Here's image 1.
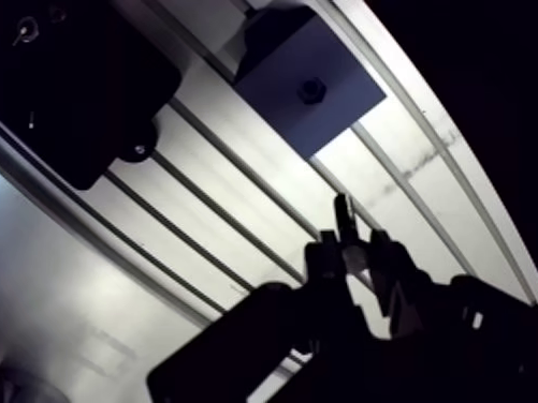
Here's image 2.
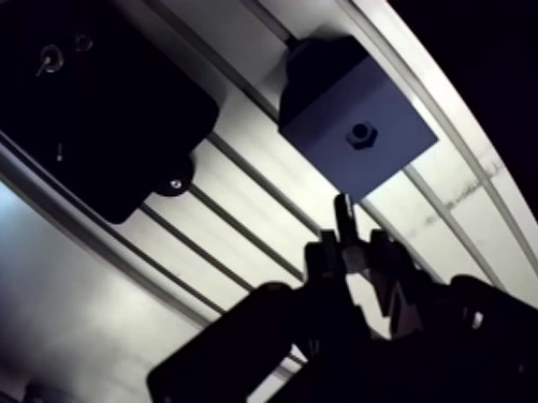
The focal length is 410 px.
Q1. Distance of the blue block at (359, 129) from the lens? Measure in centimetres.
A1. Around 25.7 cm.

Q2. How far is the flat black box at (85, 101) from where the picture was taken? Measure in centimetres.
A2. Around 31.0 cm.

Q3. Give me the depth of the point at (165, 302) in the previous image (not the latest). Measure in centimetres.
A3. Around 45.0 cm.

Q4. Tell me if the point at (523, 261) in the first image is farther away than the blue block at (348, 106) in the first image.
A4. Yes.

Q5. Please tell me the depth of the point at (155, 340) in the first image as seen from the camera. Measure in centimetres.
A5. Around 48.5 cm.

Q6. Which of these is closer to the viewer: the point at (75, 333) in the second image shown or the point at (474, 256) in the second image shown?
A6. The point at (474, 256) in the second image shown.

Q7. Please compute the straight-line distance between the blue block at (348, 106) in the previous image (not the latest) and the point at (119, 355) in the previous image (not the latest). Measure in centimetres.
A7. Around 44.4 cm.

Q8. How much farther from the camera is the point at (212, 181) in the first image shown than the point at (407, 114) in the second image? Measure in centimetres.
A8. 13.9 cm.

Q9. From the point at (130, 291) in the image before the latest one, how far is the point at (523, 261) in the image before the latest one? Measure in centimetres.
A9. Around 47.2 cm.

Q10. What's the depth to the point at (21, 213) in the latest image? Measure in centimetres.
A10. Around 37.0 cm.

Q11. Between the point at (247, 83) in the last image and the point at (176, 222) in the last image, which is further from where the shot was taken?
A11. The point at (176, 222) in the last image.

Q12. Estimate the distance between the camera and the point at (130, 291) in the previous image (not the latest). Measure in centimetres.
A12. Around 44.2 cm.

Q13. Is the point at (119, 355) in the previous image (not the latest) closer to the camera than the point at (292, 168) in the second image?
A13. No.

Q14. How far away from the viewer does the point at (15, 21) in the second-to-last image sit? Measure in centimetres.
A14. Around 28.4 cm.

